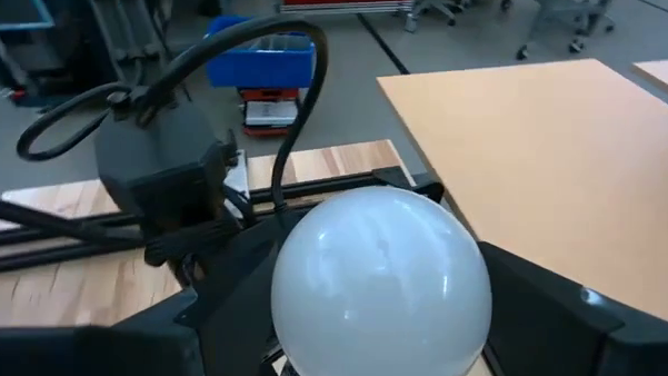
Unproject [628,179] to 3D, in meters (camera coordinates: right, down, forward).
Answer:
(0.599, -0.017, 0.713)

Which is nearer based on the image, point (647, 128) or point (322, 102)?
point (647, 128)

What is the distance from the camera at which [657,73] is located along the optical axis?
48.24 inches

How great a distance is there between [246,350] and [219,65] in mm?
1881

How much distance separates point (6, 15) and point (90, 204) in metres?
1.84

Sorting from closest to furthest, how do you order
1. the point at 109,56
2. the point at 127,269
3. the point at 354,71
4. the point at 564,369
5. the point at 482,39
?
the point at 564,369 < the point at 127,269 < the point at 109,56 < the point at 354,71 < the point at 482,39

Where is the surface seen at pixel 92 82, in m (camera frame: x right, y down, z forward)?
(-1.493, -0.650, 2.252)

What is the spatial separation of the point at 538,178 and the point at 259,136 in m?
1.67

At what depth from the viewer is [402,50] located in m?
3.00

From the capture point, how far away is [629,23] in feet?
11.33

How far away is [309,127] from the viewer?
2229 mm

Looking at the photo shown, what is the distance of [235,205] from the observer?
0.23 meters

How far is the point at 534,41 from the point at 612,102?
273.5cm

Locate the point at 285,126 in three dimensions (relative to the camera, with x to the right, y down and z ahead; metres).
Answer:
(-0.281, -0.355, 2.090)

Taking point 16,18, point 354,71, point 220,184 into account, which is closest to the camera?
point 220,184

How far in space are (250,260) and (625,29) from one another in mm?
4576

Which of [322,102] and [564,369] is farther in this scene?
[322,102]

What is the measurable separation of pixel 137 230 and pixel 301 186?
28.4cm

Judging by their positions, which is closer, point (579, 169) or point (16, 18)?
point (579, 169)

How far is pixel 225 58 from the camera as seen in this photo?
1.74m

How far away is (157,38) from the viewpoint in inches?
91.70

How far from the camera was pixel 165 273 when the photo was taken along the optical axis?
560 mm

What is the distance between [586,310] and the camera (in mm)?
63
